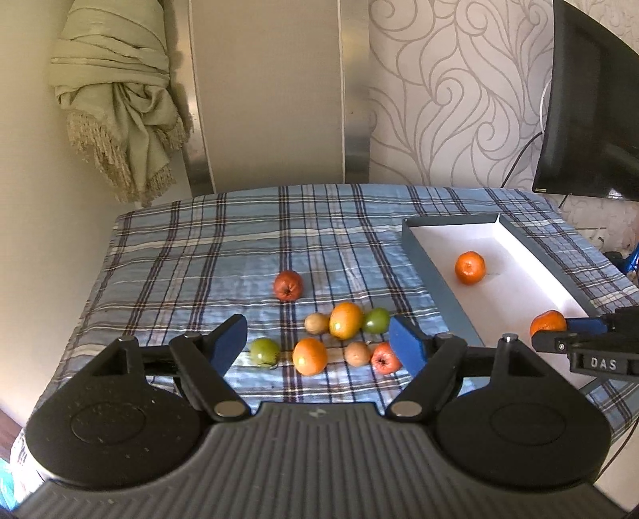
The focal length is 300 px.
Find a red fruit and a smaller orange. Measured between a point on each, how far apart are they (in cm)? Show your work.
Red fruit: at (384, 361), depth ≈ 24.2 cm
Smaller orange: at (309, 353), depth ≈ 24.7 cm
Gap in the image plane ≈ 6.5 cm
Depth gap = 24.7 - 24.2 = 0.5 cm
Straight-line distance = √(gap in the image plane² + depth gap²) = √(6.5² + 0.5²) = 6.5 cm
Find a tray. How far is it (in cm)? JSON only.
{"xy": [522, 285], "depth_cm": 32.3}
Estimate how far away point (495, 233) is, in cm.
40.9
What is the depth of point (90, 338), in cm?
27.9
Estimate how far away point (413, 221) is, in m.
0.399
